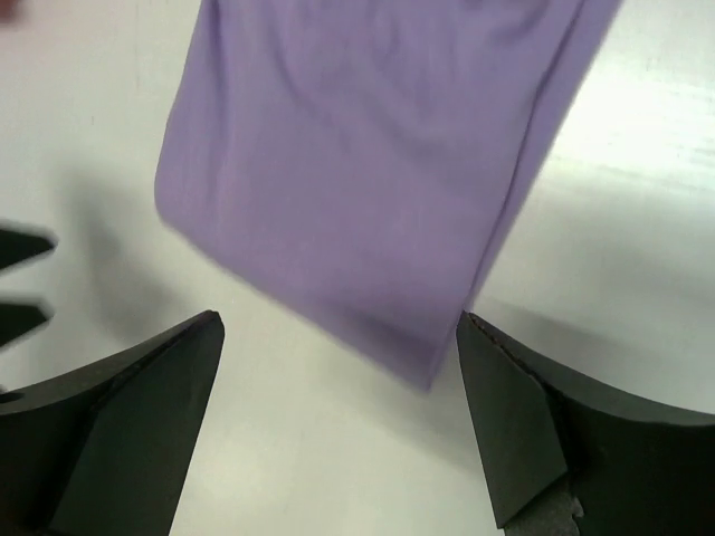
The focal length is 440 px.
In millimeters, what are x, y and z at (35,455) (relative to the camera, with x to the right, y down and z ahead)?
(-47, 26, 63)

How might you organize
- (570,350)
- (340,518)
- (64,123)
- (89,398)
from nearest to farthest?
(89,398)
(570,350)
(340,518)
(64,123)

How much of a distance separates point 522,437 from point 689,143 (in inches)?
5.44

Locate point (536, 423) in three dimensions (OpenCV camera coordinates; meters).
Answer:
(0.035, 0.029, 0.086)

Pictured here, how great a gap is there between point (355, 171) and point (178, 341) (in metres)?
0.146

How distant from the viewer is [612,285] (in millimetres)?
180

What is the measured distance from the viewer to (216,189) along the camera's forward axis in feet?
0.933

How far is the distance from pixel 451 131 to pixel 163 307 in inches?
9.84

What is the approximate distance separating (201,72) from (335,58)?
100 mm

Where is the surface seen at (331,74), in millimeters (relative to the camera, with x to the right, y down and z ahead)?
(-14, -105, 229)

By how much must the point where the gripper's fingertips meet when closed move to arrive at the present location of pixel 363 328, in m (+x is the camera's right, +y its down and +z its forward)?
(0.010, 0.014, 0.095)

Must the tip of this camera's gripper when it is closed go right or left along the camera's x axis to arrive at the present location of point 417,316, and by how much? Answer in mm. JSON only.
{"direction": "right", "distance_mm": 37}

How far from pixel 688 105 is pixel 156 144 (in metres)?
0.304

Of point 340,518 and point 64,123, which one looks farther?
point 64,123

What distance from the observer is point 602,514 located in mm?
67

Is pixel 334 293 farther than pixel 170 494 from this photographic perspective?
Yes

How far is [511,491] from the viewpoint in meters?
0.100

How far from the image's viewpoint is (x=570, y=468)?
7.2cm

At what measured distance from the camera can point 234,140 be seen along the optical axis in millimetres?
270

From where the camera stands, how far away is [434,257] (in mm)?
218

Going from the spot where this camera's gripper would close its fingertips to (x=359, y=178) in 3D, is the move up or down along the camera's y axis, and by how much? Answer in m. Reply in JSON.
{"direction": "up", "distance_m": 0.068}

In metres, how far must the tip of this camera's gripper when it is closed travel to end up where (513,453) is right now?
0.070

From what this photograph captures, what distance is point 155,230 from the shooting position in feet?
1.059

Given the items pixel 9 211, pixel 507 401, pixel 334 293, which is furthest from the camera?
pixel 9 211

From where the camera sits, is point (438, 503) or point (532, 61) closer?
point (532, 61)

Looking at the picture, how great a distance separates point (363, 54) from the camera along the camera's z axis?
0.716ft

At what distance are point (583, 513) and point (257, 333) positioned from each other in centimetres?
23.9
